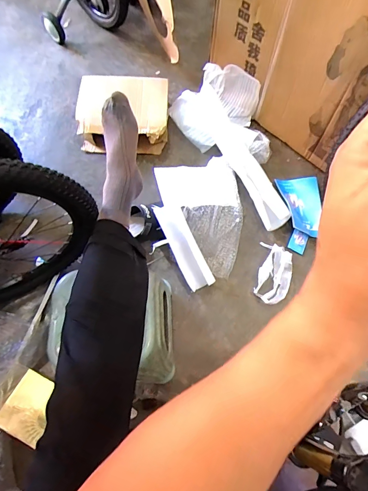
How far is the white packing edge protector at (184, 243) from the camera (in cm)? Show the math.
Edge pixels: (164, 205), (203, 287)
Real span ≈ 26.1 cm
Span in pixels = √((203 − 164)² + (287 − 205)²) = 91 px
Focal length ≈ 310 px
Depth = focal length × real span / span in pixels = 310 × 26.1 / 91 = 88.9 cm
